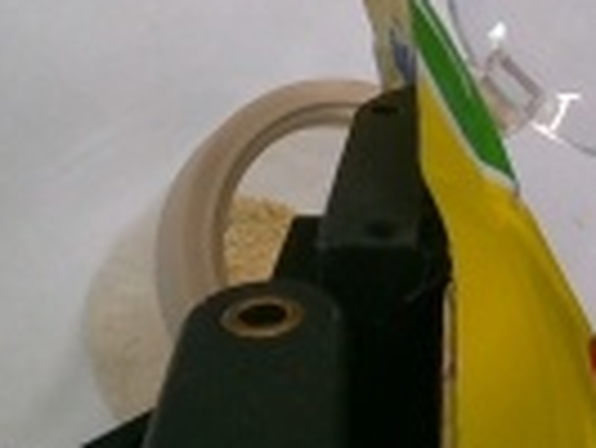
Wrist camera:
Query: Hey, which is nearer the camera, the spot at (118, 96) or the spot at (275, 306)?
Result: the spot at (275, 306)
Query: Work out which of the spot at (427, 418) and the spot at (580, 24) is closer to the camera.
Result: the spot at (427, 418)
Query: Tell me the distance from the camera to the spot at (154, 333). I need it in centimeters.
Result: 28.2 cm
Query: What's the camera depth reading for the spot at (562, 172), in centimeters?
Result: 35.0 cm
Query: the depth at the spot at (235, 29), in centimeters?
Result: 31.6 cm
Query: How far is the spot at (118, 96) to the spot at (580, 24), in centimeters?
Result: 14.6 cm
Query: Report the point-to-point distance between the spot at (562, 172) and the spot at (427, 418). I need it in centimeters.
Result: 28.2 cm
